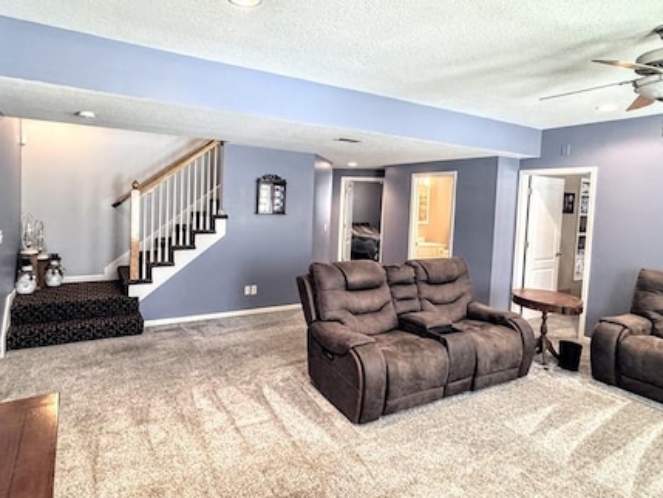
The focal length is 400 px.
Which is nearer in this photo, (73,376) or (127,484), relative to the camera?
(127,484)

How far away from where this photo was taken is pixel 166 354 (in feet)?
12.6

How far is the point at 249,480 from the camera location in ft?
7.30

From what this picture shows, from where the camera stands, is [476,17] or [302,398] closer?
[476,17]

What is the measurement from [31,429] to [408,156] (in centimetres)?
516

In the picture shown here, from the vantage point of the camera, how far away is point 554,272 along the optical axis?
19.8ft

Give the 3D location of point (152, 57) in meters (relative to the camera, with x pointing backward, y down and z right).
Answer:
(-2.54, -1.31, -1.23)

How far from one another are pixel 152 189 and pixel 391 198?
3.99 m

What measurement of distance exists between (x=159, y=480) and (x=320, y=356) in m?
1.41

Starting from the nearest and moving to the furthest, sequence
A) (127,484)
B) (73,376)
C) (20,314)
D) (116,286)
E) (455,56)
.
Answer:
(127,484), (455,56), (73,376), (20,314), (116,286)

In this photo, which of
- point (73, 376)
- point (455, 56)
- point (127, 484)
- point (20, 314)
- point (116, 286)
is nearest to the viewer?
point (127, 484)

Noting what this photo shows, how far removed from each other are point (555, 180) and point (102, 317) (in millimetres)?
6053

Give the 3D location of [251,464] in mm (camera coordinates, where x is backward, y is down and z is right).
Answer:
(-2347, 1220, -473)

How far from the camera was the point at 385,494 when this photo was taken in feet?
7.25

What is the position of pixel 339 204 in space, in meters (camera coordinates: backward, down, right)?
(-8.05, -0.93, 0.12)

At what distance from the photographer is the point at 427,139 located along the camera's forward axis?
4143mm

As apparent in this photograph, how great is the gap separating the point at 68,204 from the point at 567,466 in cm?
598

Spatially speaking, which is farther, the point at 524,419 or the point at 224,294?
the point at 224,294

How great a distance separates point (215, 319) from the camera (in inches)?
200

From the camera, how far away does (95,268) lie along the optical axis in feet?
18.1

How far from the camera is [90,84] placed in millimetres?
2378

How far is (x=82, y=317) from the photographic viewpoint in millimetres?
4174

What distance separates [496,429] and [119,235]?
207 inches
